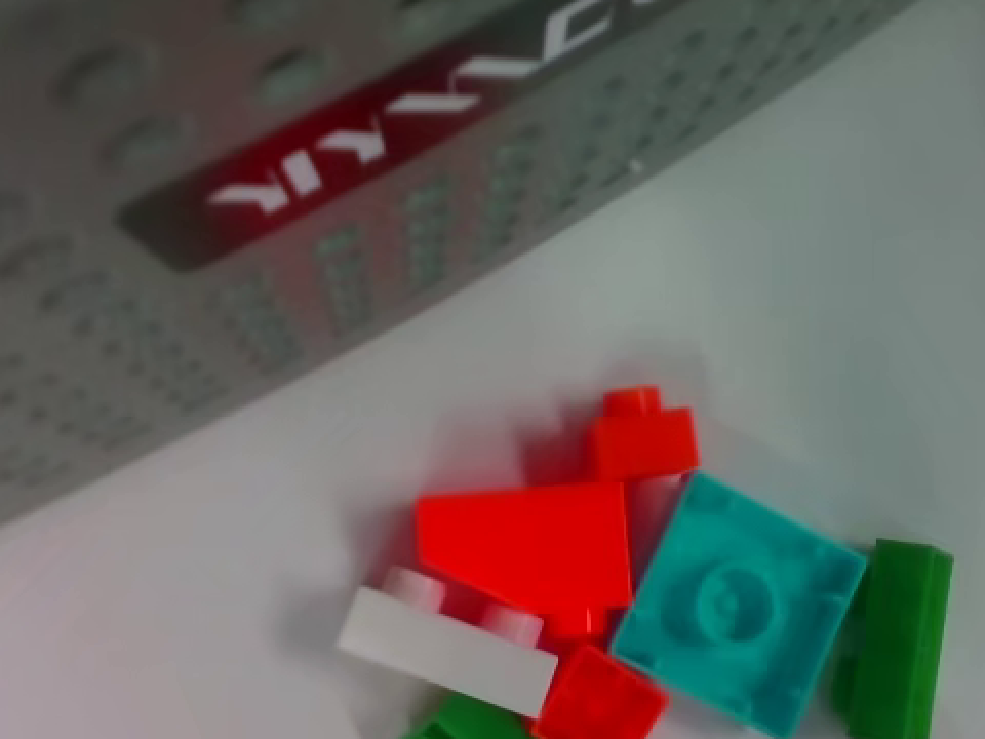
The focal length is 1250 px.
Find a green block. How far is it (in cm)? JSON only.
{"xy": [889, 649], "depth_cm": 19.2}
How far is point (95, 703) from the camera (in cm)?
18.6
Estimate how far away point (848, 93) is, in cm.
21.4
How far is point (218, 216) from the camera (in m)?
0.099
